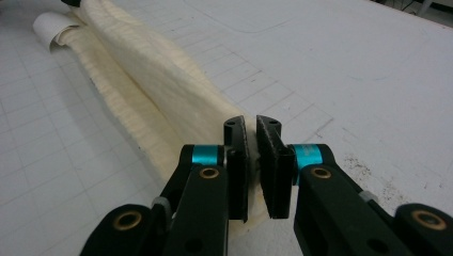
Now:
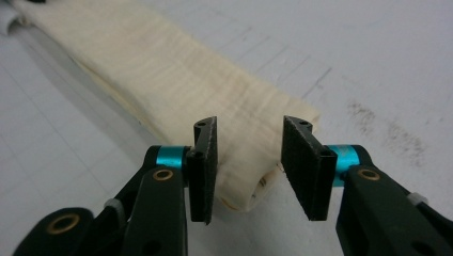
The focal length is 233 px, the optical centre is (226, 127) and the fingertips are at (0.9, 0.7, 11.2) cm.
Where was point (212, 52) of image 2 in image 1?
[219, 91]
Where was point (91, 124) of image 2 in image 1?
[97, 146]
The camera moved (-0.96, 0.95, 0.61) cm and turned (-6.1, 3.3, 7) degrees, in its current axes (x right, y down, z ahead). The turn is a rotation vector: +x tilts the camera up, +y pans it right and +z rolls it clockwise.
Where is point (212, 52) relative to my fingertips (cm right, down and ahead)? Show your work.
Same point in image 1: (219, 91)
Lens distortion: small
Without the rotation = (219, 91) rotated by (6.1, -3.3, -7) degrees = (199, 67)
Disparity in y = 67 - 52 = 15 px
Pixels from centre = 67 - 127 = -60 px
Depth = (focal length * move down - pixels from centre * move ahead) / disparity = (233 * 0.95 - (-60) * 0.61) / 15 = (221.35 - (-36.6)) / 15 = 257.95 / 15 = 17.2 cm
Right of the camera = (x - centre x) * depth / focal length = (212 - 226) * 17.2 / 233 = -1.0 cm
Down from the camera = (y - centre y) * depth / focal length = (52 - 127) * 17.2 / 233 = -5.5 cm
From the fingertips = (right, down, depth) - fingertips = (-1.0, -5.5, 17.2) - (0.9, 0.7, 11.2) = (-1.9, -6.2, 6.0) cm
Between the fingers? no
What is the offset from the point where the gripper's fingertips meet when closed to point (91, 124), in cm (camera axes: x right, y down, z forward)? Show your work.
Same point in image 1: (97, 146)
Lens distortion: small
Without the rotation = (97, 146) rotated by (6.1, -3.3, -7) degrees = (82, 138)
Disparity in y = 138 - 124 = 14 px
Pixels from centre = 138 - 127 = 11 px
Depth = (focal length * move down - pixels from centre * move ahead) / disparity = (233 * 0.95 - 11 * 0.61) / 14 = (221.35 - 6.71) / 14 = 214.64 / 14 = 15.3 cm
Right of the camera = (x - centre x) * depth / focal length = (91 - 226) * 15.3 / 233 = -8.9 cm
Down from the camera = (y - centre y) * depth / focal length = (124 - 127) * 15.3 / 233 = -0.2 cm
From the fingertips = (right, down, depth) - fingertips = (-8.9, -0.2, 15.3) - (0.9, 0.7, 11.2) = (-9.8, -0.9, 4.1) cm
Between the fingers? no
